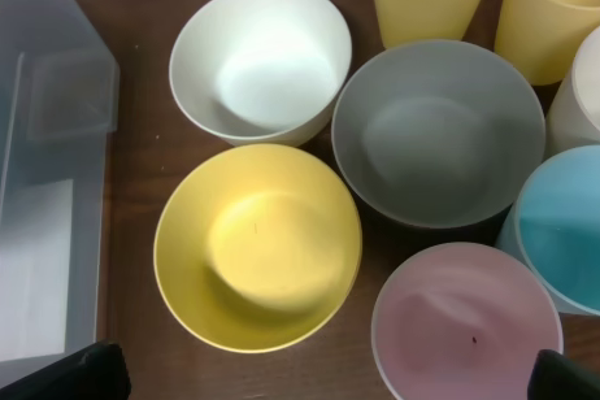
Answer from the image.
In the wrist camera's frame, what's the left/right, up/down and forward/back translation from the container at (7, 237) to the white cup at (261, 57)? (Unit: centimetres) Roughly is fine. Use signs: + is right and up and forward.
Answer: [18, 13, 1]
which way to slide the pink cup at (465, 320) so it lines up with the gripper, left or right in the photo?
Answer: left
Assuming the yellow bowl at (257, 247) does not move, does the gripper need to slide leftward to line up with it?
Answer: yes
